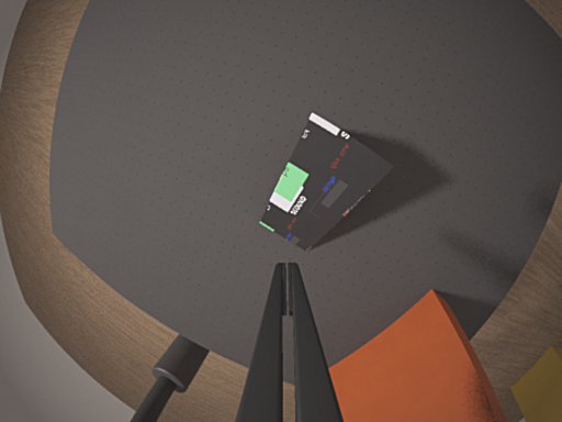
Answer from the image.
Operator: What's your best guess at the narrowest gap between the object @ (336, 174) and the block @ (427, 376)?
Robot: 6.0 inches
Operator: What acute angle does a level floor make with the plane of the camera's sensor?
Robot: 19 degrees
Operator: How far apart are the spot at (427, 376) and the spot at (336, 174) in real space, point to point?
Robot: 8.0 inches
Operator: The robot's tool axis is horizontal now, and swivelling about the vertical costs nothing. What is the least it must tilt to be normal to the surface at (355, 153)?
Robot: 54 degrees
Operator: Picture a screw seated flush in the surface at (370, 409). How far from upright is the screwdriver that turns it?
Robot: 90 degrees
